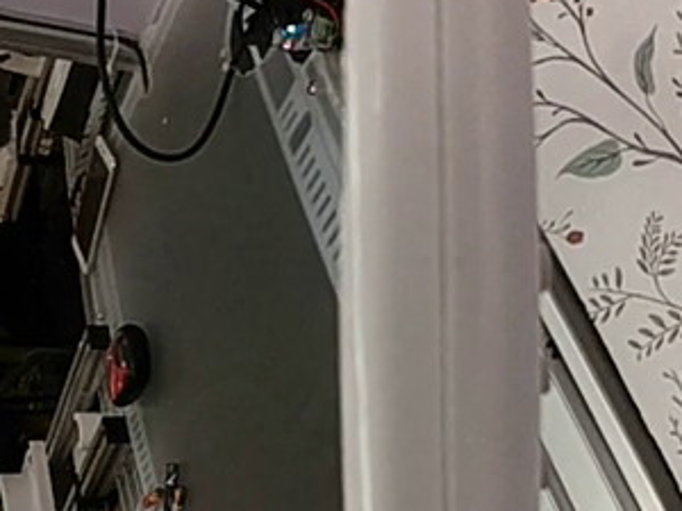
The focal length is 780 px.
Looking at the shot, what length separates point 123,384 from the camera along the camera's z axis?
69.4 cm

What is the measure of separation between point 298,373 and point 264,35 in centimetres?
24.5

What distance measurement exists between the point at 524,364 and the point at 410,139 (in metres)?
0.020

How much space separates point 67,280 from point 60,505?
3107 millimetres

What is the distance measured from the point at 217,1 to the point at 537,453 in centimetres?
64.4

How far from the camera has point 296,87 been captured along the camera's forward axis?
0.511 meters

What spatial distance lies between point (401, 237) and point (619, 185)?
257 mm

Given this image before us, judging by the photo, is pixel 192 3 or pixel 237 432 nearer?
pixel 237 432

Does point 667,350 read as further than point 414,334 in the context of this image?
Yes

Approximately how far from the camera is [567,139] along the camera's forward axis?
0.317m

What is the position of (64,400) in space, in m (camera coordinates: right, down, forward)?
(-0.335, 0.171, 0.889)

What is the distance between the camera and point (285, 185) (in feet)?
1.675

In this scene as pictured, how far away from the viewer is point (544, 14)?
0.334 m

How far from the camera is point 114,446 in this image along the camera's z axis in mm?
749

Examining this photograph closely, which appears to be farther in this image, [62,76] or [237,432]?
[62,76]

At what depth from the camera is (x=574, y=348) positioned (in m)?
0.306

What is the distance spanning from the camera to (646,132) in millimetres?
284

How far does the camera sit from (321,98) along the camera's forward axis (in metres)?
0.483

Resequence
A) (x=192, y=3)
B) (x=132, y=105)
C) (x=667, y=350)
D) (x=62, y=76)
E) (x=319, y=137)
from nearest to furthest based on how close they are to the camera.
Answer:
1. (x=667, y=350)
2. (x=319, y=137)
3. (x=192, y=3)
4. (x=132, y=105)
5. (x=62, y=76)

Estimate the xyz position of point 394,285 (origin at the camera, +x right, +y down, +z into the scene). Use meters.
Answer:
(0.004, 0.002, 0.059)

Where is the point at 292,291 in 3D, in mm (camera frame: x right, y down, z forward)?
(-31, 23, 493)

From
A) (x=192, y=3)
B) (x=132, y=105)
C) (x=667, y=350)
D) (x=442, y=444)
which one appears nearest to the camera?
(x=442, y=444)

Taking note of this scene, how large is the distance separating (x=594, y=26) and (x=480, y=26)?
27.8 cm
